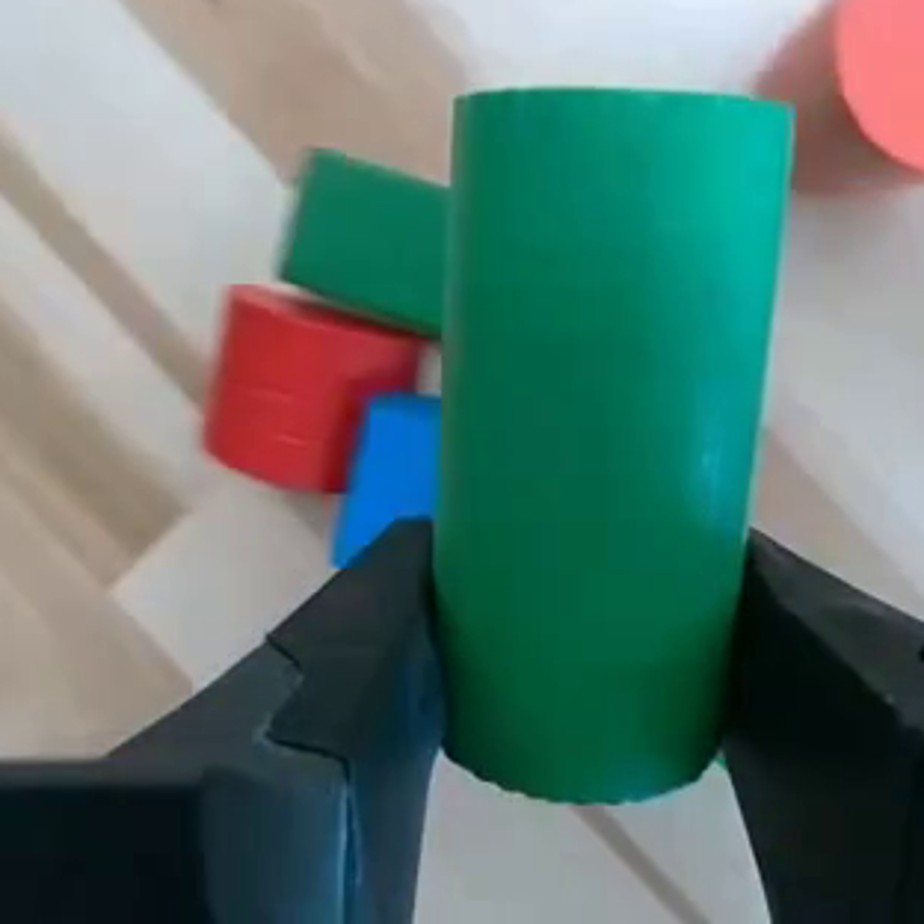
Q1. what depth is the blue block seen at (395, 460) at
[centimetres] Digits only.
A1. 16.3

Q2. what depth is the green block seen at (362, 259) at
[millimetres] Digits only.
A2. 167

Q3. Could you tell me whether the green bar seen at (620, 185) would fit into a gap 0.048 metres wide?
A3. Yes

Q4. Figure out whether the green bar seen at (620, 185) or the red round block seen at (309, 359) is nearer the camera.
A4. green bar

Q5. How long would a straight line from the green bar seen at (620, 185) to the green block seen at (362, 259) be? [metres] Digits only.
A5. 0.096

